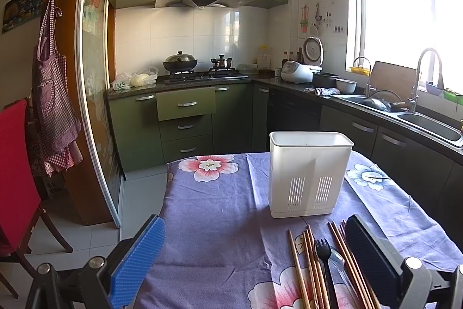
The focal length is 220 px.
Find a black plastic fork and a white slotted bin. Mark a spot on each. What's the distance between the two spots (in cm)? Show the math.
Black plastic fork: at (322, 246), depth ≈ 33.0 cm
White slotted bin: at (308, 162), depth ≈ 35.3 cm
Gap in the image plane ≈ 14.4 cm
Depth gap = 35.3 - 33.0 = 2.3 cm
Distance = √(gap in the image plane² + depth gap²) = √(14.4² + 2.3²) = 14.6 cm
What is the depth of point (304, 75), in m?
1.558
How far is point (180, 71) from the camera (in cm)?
177.6
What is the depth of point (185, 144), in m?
1.863
